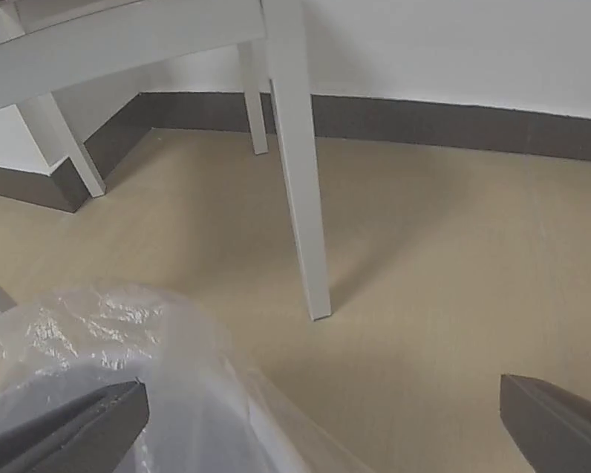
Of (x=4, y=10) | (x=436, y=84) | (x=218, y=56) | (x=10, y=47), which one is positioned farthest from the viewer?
(x=218, y=56)

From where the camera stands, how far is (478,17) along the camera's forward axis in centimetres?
49.1

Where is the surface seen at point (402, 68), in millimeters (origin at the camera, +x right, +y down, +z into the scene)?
(181, -281, 595)

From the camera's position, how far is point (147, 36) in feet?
0.678

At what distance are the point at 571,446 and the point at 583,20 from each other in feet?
2.121

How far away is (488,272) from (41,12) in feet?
2.389

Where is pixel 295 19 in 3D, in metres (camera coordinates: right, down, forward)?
(-0.001, -0.136, 0.220)

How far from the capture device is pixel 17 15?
0.431 m

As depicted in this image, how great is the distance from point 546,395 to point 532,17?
61.1 centimetres

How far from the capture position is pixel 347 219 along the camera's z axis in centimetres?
58.9

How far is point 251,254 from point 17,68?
1.333 ft

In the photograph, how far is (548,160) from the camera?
0.620 m

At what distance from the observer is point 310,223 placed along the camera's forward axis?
0.356 metres

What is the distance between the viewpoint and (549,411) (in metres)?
0.070

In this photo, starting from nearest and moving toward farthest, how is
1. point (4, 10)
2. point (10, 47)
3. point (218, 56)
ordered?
point (10, 47) < point (4, 10) < point (218, 56)

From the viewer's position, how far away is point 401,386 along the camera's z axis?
1.343 ft

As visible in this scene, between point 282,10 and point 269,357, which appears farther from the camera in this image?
point 269,357

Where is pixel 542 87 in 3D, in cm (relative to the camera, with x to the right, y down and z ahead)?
(41.4, -24.3, 53.8)

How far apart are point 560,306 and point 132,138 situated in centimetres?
84.4

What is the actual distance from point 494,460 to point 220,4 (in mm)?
467

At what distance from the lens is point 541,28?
1.535ft

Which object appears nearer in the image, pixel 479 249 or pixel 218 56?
pixel 479 249
